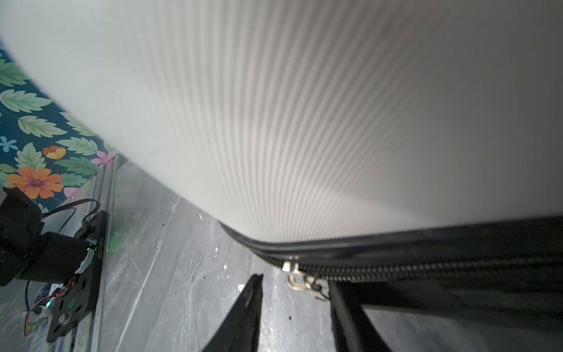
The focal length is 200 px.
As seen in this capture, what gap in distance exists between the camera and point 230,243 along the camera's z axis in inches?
9.50

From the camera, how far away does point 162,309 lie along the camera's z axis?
0.233 metres

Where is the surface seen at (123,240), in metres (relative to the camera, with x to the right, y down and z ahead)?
(-0.297, 0.115, 0.340)

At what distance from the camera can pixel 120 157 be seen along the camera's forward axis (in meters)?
0.558

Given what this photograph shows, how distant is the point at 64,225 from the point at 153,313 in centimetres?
42.9

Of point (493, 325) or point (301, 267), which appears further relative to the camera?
point (493, 325)

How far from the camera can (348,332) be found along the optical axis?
66 mm

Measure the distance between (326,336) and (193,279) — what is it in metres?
0.168

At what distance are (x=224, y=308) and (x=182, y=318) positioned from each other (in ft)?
0.188

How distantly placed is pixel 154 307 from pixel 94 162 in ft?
1.736

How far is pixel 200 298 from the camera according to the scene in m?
0.219

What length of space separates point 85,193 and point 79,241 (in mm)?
261

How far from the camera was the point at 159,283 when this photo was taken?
0.837ft

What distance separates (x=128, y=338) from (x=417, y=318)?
31.0cm

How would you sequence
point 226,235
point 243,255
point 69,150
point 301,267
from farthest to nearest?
point 69,150 → point 226,235 → point 243,255 → point 301,267

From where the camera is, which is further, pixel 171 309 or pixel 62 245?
pixel 62 245

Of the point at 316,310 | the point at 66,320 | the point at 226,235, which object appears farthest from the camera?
the point at 66,320

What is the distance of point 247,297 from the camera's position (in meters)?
0.079

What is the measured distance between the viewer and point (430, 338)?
0.132 metres

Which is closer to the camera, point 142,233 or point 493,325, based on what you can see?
point 493,325

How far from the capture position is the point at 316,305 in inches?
6.66

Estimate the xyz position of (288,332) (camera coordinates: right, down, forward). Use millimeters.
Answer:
(-5, 129, 168)

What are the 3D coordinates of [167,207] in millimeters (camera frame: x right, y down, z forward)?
(-217, 60, 335)
